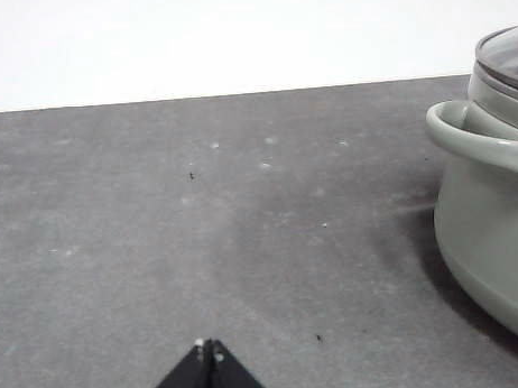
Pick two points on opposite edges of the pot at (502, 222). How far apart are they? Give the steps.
Physical size ~ 17.1 cm
Opposite edges: (492, 33), (492, 316)
Size in pixels = 316 - 33 = 283 px
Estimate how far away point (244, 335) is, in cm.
31.1
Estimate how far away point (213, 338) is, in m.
0.311
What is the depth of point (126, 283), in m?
0.365
